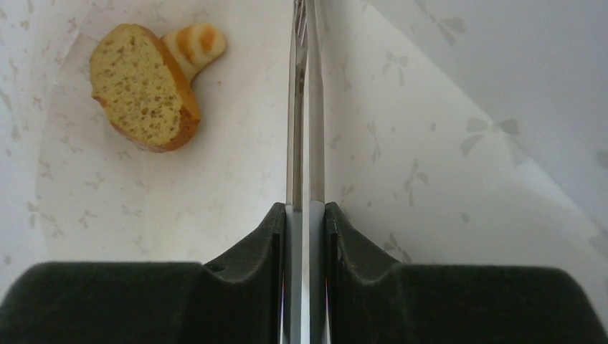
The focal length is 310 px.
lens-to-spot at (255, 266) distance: 0.074 metres
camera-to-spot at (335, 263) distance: 0.078 metres
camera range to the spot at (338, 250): 0.089 metres
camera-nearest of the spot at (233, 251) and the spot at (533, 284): the spot at (533, 284)
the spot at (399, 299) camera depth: 0.033 metres
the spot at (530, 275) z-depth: 0.035 metres
